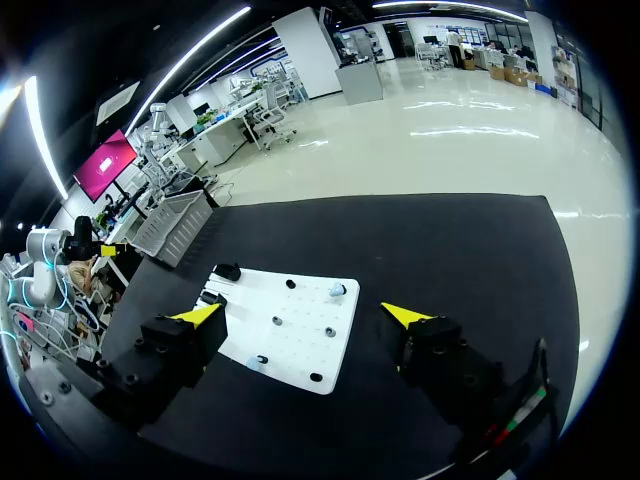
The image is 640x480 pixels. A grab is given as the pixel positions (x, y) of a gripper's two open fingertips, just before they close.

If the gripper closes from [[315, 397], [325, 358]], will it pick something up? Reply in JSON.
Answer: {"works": true}

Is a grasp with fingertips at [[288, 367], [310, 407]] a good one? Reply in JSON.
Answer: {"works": false, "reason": "misses"}

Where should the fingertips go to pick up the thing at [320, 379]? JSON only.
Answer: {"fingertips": [[313, 389], [321, 365]]}

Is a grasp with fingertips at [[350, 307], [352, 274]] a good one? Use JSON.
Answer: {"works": false, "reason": "slips"}

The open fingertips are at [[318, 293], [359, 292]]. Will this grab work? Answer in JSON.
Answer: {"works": true}

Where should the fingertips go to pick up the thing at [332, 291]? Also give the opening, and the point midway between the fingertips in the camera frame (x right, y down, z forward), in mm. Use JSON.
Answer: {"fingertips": [[338, 303], [339, 280]], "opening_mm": 35, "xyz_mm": [41, 78, 277]}

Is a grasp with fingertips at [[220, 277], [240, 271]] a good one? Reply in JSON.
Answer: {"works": false, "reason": "too_narrow"}

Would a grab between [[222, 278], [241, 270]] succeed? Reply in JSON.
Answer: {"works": false, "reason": "too_narrow"}

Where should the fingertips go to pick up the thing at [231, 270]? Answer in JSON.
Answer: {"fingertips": [[228, 290], [235, 260]]}

